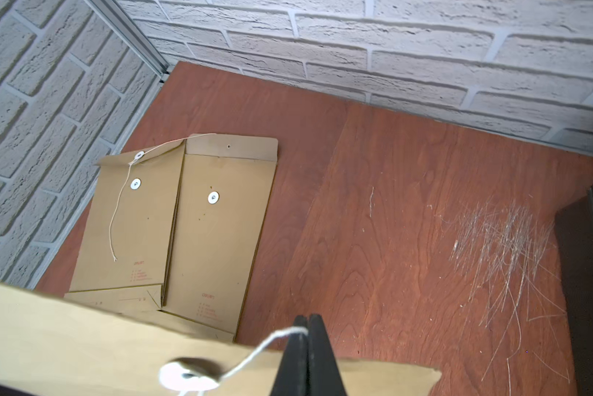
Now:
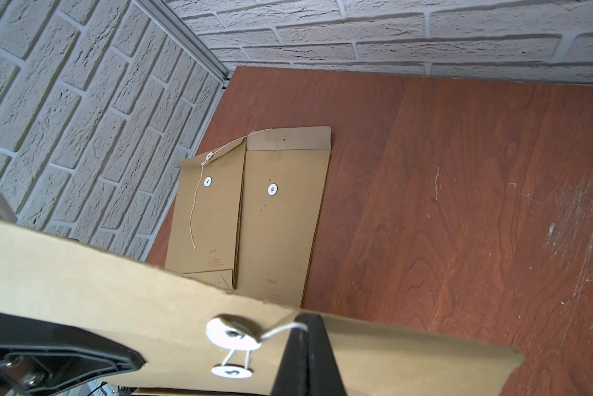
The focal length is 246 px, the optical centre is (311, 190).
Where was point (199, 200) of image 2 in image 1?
[123, 205]
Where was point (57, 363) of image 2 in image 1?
moved
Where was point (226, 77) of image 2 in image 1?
[165, 70]
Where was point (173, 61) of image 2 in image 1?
[98, 42]
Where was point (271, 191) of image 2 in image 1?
[211, 200]
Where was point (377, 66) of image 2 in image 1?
[325, 87]
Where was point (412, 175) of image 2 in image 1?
[351, 193]
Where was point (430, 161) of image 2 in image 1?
[367, 181]
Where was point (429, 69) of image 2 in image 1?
[369, 98]
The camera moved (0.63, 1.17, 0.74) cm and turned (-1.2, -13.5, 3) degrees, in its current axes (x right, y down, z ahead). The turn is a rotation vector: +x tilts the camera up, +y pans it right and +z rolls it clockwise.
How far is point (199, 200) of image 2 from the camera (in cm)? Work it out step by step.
Same point in image 1: (123, 205)
Lens distortion: small
With the camera's turn undone = (123, 205) rotated by (1.2, 13.5, -3) degrees = (203, 205)
Disparity in y = 205 − 200 = 5 px, too small to triangulate
Estimated depth ≈ 62.0 cm
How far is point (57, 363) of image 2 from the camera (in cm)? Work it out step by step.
Same point in image 1: it moved, so can't triangulate
Estimated depth ≈ 15.8 cm
